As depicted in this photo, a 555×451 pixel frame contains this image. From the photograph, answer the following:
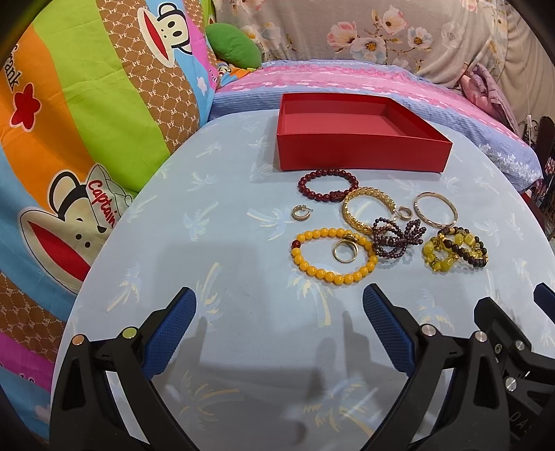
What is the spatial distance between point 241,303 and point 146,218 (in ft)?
0.548

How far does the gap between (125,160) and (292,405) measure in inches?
14.52

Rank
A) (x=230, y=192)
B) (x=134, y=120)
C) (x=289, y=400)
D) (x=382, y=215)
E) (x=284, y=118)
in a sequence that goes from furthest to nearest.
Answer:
1. (x=284, y=118)
2. (x=134, y=120)
3. (x=230, y=192)
4. (x=382, y=215)
5. (x=289, y=400)

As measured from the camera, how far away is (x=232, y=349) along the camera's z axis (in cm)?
12.5

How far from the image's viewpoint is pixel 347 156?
9.29 inches

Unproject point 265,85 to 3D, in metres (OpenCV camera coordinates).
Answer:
(-0.035, -0.403, 0.520)

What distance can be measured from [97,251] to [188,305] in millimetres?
242

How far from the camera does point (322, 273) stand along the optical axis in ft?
0.514

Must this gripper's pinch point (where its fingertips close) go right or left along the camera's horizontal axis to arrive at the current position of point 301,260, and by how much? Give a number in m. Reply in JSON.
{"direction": "right", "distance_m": 0.019}

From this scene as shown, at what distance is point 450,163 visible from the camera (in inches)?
10.09

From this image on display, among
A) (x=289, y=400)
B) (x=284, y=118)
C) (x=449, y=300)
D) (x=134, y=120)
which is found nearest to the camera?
(x=289, y=400)

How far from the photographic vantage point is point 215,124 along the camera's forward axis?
42.6 centimetres

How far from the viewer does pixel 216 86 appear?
521 mm

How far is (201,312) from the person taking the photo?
146mm

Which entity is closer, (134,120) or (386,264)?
(386,264)

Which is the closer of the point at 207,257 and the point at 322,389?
the point at 322,389

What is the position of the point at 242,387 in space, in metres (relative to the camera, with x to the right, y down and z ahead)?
(-0.023, 0.103, 0.106)

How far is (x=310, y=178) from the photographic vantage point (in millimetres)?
241

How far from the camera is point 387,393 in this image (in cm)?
9.1

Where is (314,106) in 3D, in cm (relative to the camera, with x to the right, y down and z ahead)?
(7.7, -25.1, 39.8)

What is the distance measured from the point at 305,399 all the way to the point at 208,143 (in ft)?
1.256

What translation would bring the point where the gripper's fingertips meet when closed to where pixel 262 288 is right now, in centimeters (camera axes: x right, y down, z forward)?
(-1.2, 1.3, 2.6)

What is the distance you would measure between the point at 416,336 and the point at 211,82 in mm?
675

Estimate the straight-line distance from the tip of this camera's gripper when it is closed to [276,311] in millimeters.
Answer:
29

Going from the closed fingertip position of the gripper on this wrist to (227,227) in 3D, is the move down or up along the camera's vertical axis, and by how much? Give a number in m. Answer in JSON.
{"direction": "up", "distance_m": 0.033}

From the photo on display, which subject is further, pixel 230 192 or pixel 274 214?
pixel 230 192

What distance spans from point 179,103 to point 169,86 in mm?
45
